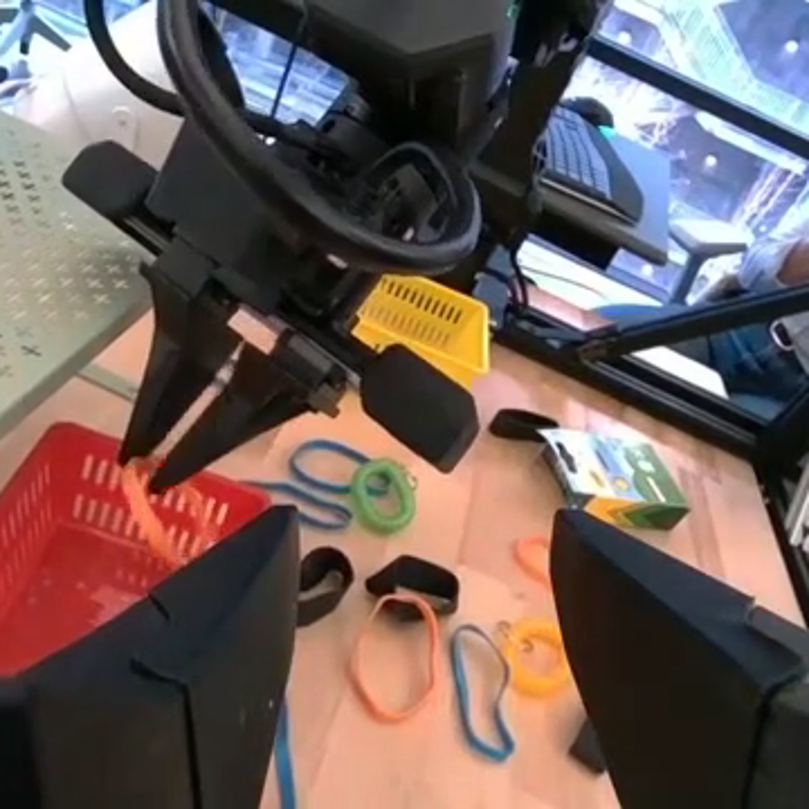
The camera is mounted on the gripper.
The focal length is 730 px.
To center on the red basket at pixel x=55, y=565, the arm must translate left.
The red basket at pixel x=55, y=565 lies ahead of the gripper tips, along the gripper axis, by 21.3 centimeters.
